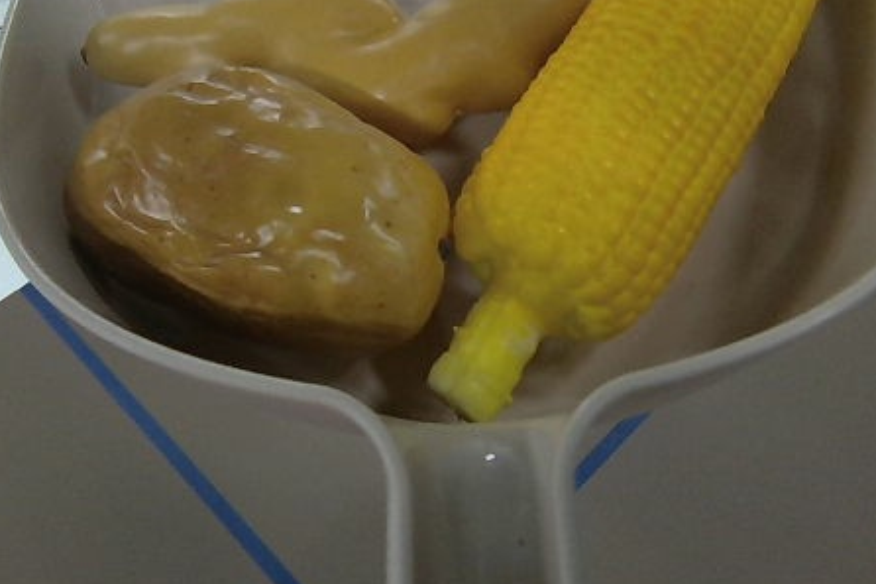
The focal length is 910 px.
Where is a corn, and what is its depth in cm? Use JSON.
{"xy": [582, 207], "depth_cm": 17.6}
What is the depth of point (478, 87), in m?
0.205
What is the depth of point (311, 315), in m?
0.179
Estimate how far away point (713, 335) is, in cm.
20.6
